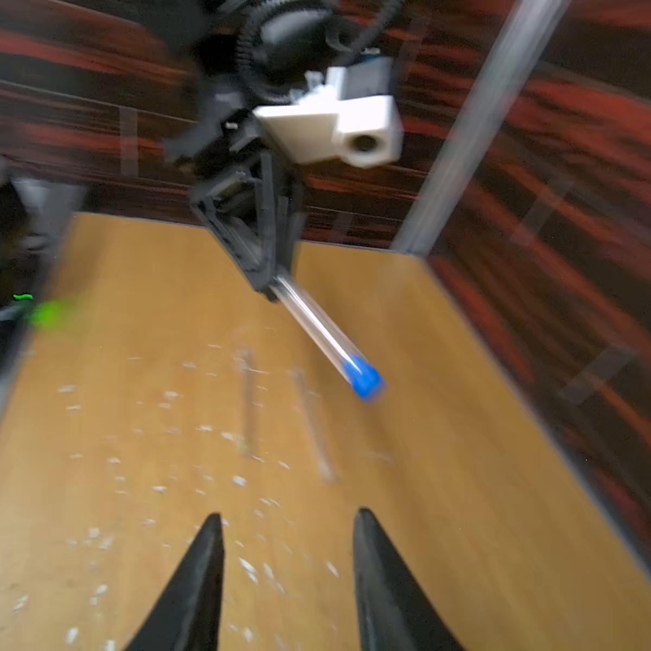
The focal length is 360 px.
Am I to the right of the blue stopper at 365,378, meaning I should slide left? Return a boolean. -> false
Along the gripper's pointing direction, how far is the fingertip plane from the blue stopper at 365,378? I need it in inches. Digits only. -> 3.6
